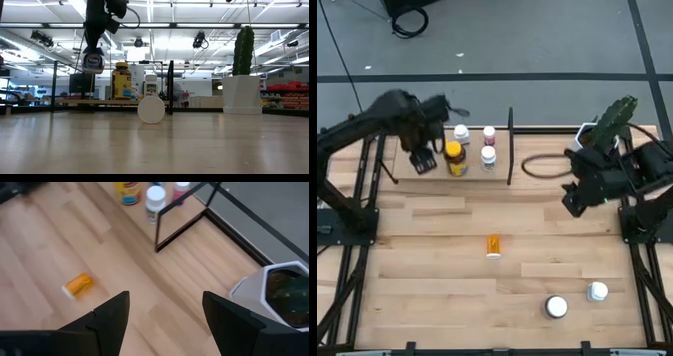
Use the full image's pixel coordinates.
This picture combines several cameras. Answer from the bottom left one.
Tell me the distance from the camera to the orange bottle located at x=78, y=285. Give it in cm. 39.8 centimeters
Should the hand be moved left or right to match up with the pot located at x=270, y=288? Right
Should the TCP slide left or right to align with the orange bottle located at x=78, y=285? Left
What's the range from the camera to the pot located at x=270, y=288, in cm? 32.3 centimeters
